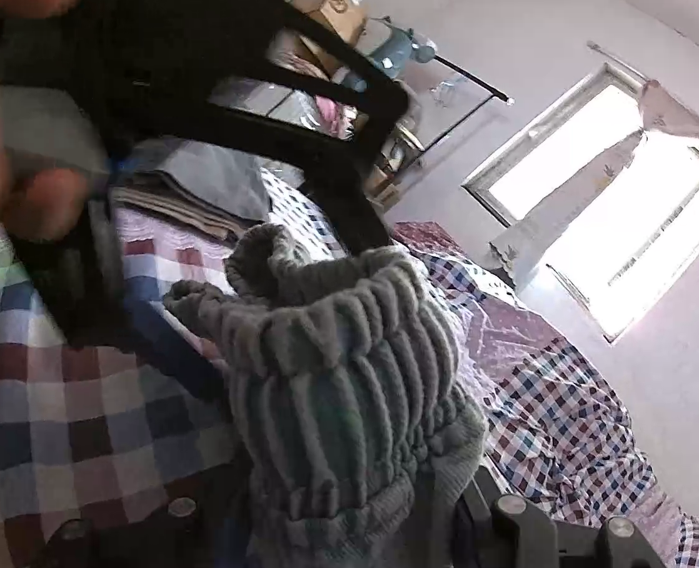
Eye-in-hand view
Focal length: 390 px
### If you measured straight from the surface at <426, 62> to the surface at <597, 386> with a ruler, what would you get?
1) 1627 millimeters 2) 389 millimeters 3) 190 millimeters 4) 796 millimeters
1) 1627 millimeters

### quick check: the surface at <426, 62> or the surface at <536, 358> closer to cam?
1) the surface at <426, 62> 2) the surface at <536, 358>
2) the surface at <536, 358>

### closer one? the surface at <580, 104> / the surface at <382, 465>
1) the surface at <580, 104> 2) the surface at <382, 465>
2) the surface at <382, 465>

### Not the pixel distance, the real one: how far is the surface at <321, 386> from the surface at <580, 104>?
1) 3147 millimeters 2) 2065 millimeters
2) 2065 millimeters

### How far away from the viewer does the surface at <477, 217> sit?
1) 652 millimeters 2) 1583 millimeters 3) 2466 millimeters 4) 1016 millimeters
2) 1583 millimeters

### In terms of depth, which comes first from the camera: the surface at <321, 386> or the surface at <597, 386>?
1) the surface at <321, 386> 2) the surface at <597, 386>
1) the surface at <321, 386>

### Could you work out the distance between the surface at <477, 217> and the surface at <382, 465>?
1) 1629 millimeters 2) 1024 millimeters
1) 1629 millimeters

